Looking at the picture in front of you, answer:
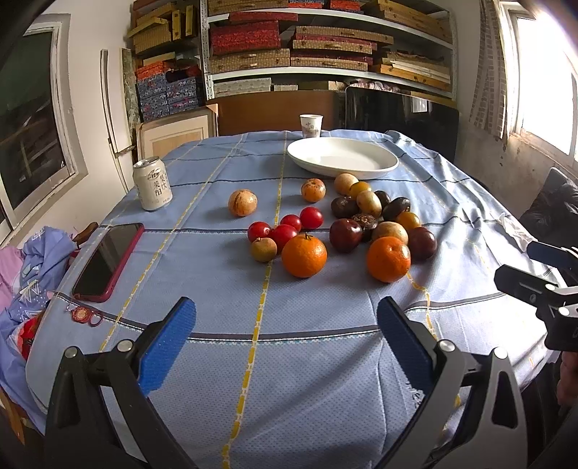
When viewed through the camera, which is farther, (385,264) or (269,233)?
(269,233)

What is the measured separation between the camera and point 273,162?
0.511m

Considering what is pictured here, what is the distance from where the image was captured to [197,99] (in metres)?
1.303

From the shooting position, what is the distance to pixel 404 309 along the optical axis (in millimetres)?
177

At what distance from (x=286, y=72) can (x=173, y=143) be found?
3.011ft

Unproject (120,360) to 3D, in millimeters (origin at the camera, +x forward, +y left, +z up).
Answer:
(52, 57, -42)

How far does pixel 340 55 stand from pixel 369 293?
1641 millimetres

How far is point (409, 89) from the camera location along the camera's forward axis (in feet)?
4.079

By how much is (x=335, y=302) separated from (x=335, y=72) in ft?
5.155

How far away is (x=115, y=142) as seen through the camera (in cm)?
111.4

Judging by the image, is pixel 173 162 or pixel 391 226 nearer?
pixel 391 226

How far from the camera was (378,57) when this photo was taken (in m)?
1.122

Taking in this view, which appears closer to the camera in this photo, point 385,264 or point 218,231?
point 385,264

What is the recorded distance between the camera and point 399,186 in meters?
0.412

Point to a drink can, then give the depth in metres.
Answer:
(151, 184), 0.334 metres

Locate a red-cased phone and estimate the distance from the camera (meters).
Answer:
[108,260], 0.248 meters

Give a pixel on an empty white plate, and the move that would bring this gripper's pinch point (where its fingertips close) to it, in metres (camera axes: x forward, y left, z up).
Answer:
(342,157), offset (0.395, -0.144, 0.238)

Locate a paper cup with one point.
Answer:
[310, 125]

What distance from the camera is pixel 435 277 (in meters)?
0.194

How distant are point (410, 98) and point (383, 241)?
5.125 feet

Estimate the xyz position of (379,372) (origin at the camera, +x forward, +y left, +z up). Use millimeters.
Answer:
(129, -68, -98)
